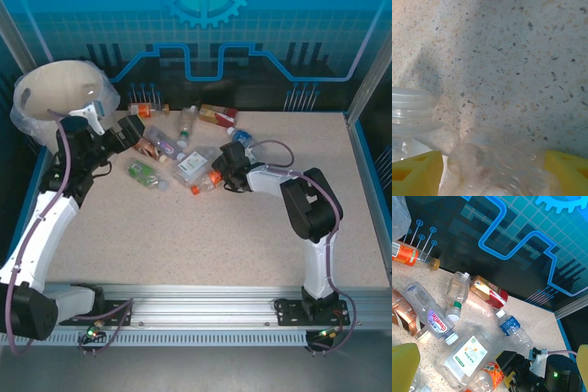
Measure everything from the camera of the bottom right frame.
In the left-right direction, the orange-labelled bottle at column 407, row 255 is displaced from the claw by 25 cm to the left.
